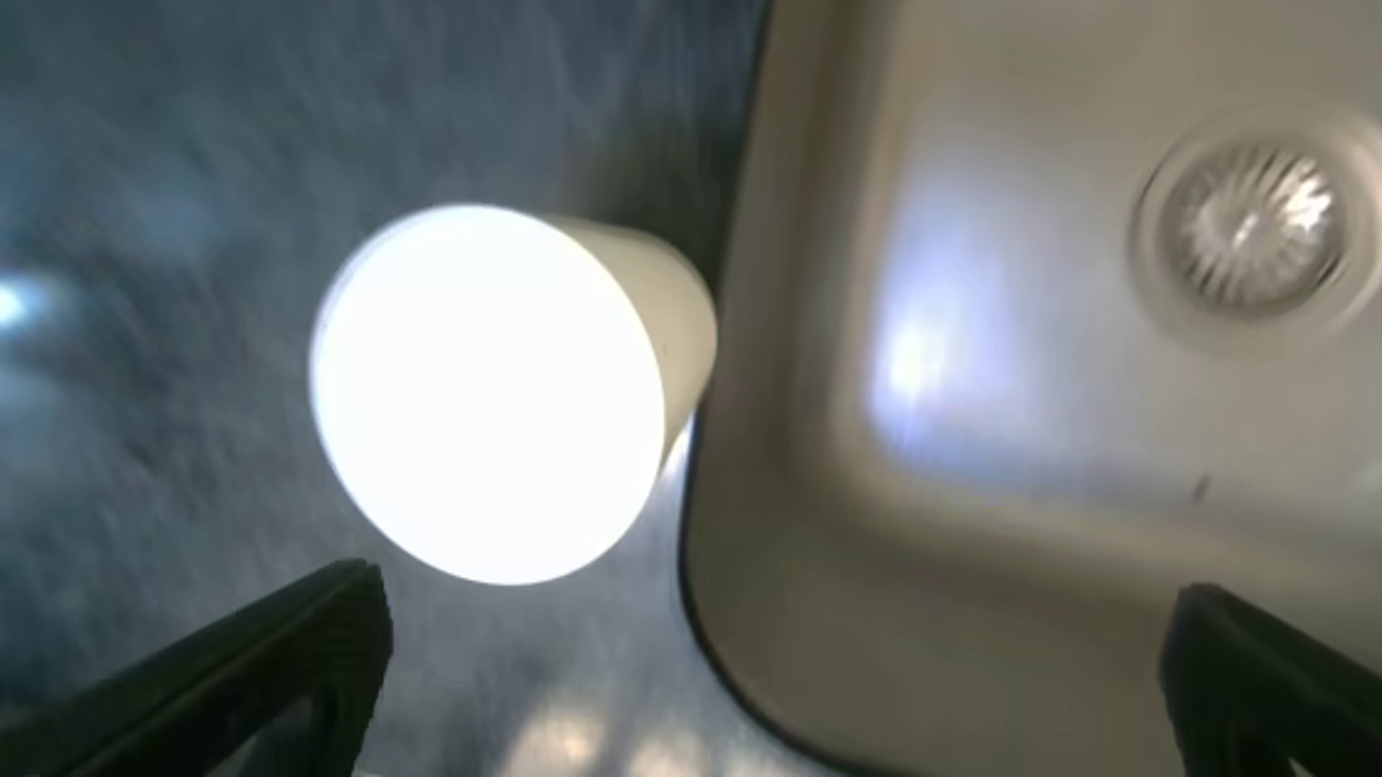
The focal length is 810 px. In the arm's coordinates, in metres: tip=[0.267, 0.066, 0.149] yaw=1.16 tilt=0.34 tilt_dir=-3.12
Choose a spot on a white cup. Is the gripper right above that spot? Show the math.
White cup: pixel (517, 333)
Where the gripper would land: (859, 362)
Gap right in the picture: about -0.063 m
Gap up in the picture: about 0.019 m
Picture right, in the arm's axes = (cos(yaw), sin(yaw)) = (cos(1.16), sin(1.16)) = (0.399, 0.917)
Picture up, in the arm's axes = (-sin(yaw), cos(yaw)) = (-0.917, 0.399)
Move = gap right * picture right + gap up * picture up = -0.063 * (0.399, 0.917) + 0.019 * (-0.917, 0.399) = (-0.043, -0.050) m
Goal = tip + move = (0.267, 0.066) + (-0.043, -0.050) = (0.224, 0.016) m
Length of the move = sqrt((-0.043)^2 + (-0.050)^2) = 0.066 m
Lined up (within 0.02 m)? 0.066 >= 0.02, so no
